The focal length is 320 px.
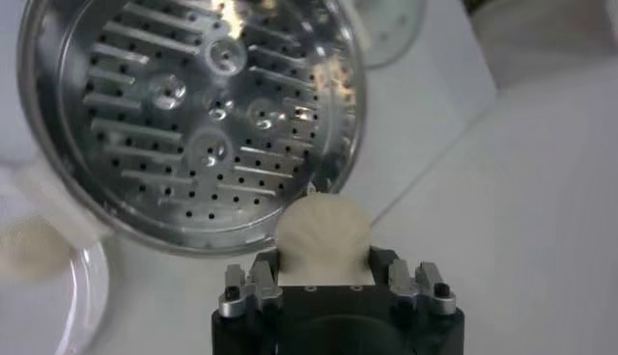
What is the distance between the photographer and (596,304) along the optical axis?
44.6 cm

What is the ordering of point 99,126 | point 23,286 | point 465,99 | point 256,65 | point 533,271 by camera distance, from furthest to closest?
point 465,99 → point 533,271 → point 23,286 → point 256,65 → point 99,126

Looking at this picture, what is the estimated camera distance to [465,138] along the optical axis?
26.96 inches

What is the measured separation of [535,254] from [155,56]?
1.928 feet

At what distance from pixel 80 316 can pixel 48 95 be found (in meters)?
0.322

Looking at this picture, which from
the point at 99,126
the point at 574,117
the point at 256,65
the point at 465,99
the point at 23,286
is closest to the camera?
the point at 99,126

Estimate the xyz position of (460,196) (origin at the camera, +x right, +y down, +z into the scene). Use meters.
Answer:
(0.278, 0.024, 0.594)

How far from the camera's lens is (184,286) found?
49.5 centimetres

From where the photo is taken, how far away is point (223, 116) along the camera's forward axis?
14.07 inches

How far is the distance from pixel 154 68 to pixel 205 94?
0.054 metres

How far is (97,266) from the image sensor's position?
1.422 ft

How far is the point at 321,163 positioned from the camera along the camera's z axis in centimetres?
38.9

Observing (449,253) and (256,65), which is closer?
(256,65)

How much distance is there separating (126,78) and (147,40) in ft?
0.146

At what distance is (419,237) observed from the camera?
1.970ft

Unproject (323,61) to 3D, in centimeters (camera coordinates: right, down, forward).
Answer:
(1.5, -14.7, 38.4)

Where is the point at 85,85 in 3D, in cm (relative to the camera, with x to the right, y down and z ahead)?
(-21.6, -9.4, 30.1)

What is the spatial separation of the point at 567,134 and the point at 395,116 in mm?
298

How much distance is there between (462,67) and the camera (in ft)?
2.218

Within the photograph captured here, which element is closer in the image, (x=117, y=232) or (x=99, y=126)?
(x=117, y=232)

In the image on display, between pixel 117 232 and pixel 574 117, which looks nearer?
pixel 117 232

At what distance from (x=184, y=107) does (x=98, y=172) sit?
107 millimetres

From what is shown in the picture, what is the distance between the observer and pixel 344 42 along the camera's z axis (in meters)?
0.338
